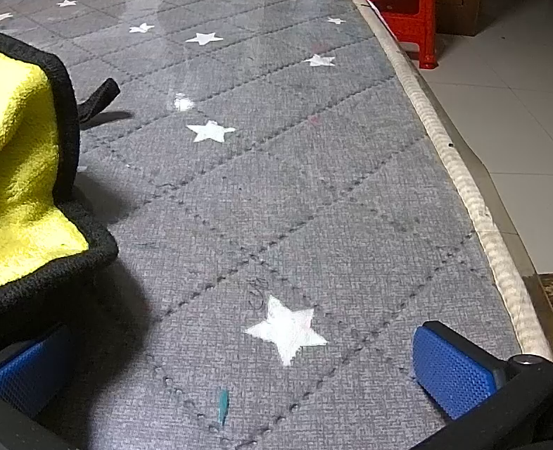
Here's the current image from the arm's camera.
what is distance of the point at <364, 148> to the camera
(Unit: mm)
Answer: 248 mm
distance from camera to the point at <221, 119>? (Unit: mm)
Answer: 266 mm
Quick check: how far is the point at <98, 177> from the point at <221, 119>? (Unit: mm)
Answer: 74 mm
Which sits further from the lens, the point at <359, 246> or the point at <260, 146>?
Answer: The point at <260, 146>
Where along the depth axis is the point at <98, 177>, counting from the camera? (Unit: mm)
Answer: 224 mm
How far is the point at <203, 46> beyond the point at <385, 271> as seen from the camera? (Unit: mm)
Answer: 162 mm
